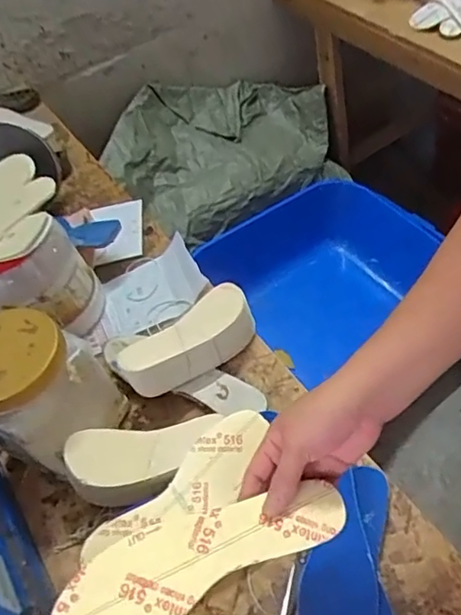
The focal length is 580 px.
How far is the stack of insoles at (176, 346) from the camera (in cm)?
72.7
